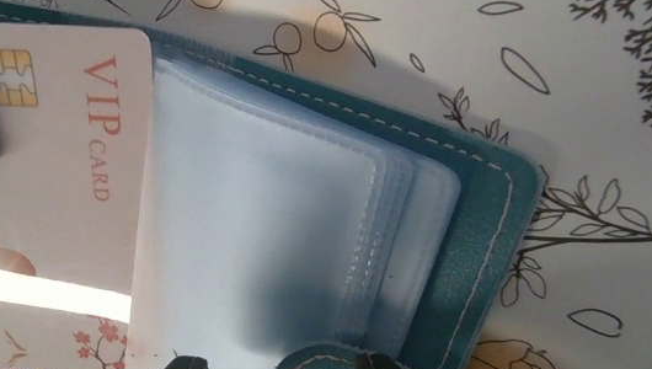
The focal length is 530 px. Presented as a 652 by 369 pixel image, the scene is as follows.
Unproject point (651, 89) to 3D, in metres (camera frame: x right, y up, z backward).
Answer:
(0.042, 0.012, -0.072)

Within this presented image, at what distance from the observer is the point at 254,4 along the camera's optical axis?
0.327 feet

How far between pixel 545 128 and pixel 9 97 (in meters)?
0.097

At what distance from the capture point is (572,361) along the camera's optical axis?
0.085 m

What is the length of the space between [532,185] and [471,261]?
0.015 m

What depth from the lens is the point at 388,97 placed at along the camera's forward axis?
9.1 centimetres

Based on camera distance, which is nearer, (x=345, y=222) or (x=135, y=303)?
(x=345, y=222)

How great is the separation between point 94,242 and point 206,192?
33 mm

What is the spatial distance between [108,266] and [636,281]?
0.333ft

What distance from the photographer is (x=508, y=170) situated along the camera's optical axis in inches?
3.22

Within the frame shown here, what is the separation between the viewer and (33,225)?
0.111m

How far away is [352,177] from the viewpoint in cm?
8.6

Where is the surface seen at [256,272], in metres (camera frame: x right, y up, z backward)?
(-0.013, -0.017, -0.100)

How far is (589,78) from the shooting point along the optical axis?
7.5cm

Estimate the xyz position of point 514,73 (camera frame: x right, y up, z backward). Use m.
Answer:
(0.027, 0.016, -0.080)

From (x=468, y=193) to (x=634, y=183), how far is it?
2.2 centimetres

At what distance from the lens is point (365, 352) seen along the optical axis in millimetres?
92

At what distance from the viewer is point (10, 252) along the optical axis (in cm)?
11.4

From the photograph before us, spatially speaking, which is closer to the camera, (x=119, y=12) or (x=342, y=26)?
(x=342, y=26)
